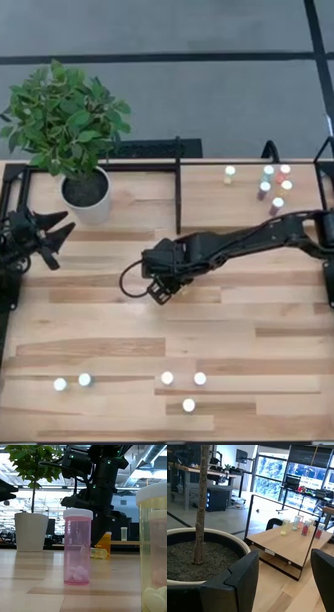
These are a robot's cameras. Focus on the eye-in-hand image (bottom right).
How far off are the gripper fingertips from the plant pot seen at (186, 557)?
5.8 inches in a straight line.
